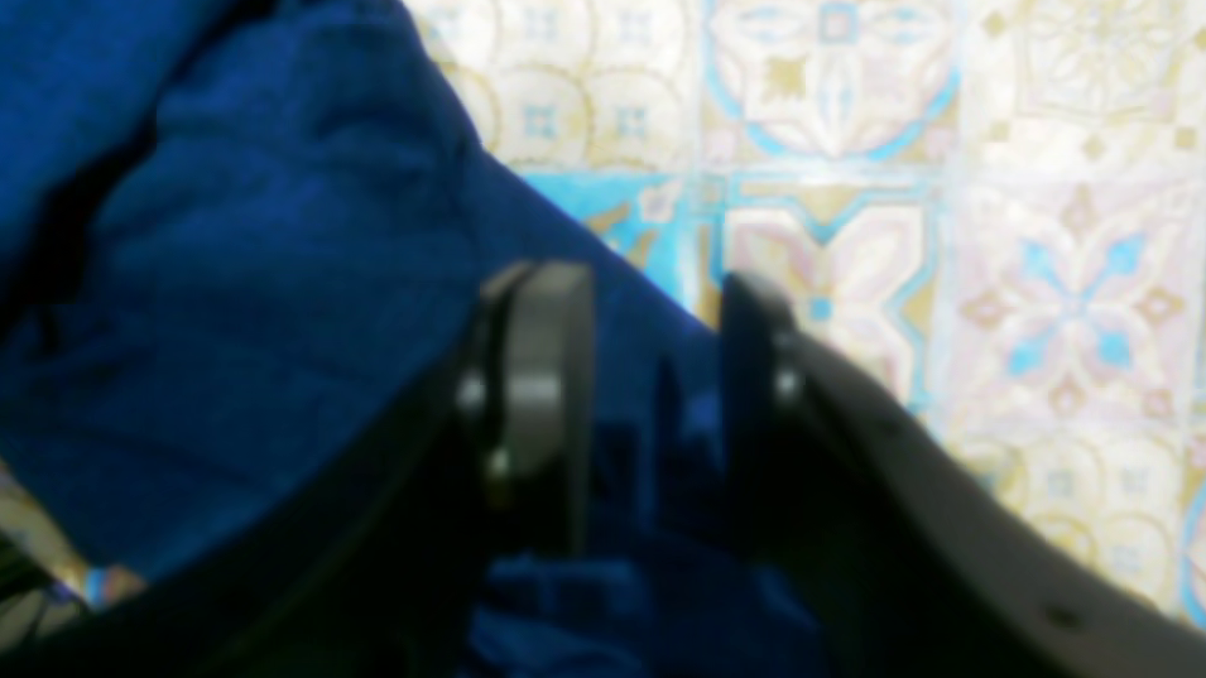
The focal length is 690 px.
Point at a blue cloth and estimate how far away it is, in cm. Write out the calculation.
Location: (183, 214)
Opposite edges: (115, 562), (524, 184)
Size in the image = √((524 - 115)² + (562 - 184)²) = 557 px
True size ≈ 14.8 cm
Distance = focal length × true size / size in the image = 690 × 14.8 / 557 = 18.3 cm
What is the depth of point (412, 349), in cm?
18.5
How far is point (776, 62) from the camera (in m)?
0.22
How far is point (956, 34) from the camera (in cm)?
22.4
